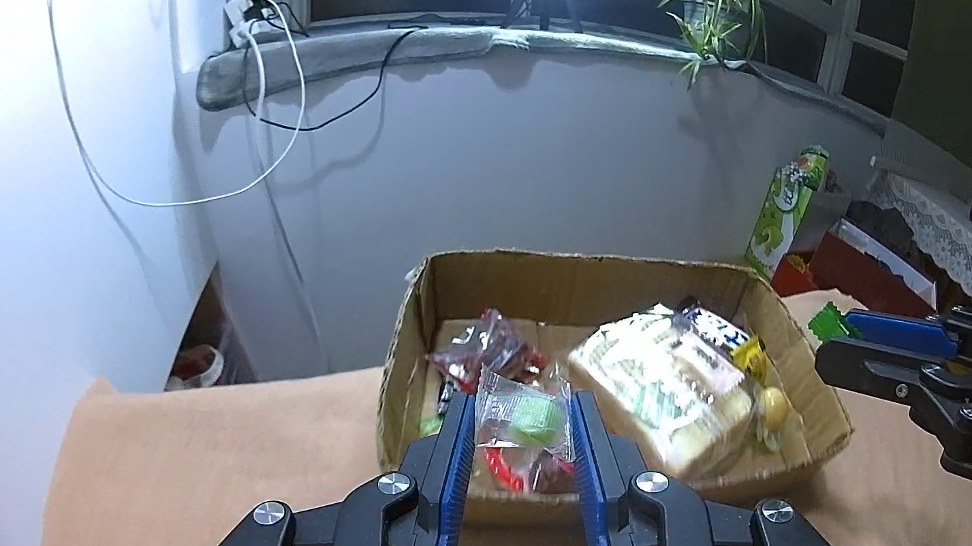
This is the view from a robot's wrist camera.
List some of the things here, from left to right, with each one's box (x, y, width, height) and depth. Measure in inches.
1. cardboard box: [377, 251, 474, 273]; 12.2 in
2. red plastic snack package: [427, 308, 117, 86]; 9.4 in
3. red plastic snack package: [479, 446, 96, 48]; 7.4 in
4. packaged bread: [569, 305, 221, 174]; 9.3 in
5. green juice carton: [745, 146, 83, 133]; 29.6 in
6. red box: [809, 233, 126, 85]; 26.8 in

